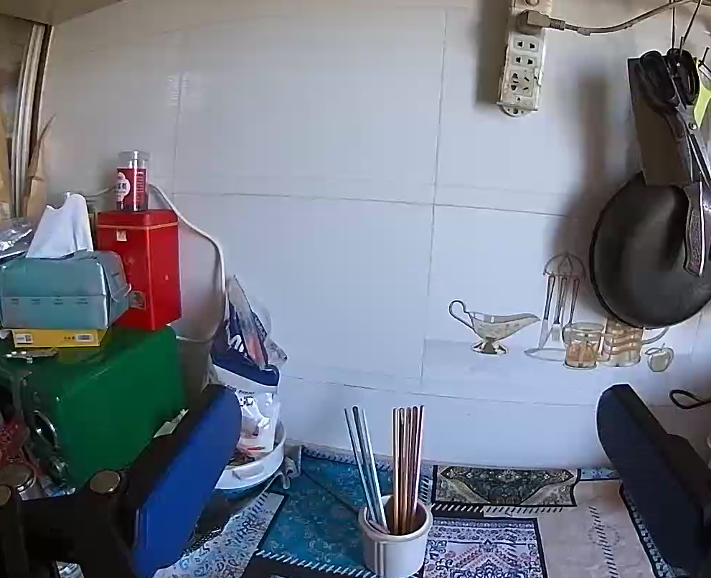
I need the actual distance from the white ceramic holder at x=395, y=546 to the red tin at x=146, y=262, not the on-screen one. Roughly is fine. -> 55cm
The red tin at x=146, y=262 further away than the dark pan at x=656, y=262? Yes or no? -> Yes
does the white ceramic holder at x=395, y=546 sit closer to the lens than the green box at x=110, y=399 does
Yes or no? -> Yes
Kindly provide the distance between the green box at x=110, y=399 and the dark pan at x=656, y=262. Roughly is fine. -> 78cm
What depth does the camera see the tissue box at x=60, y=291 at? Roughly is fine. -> 55cm
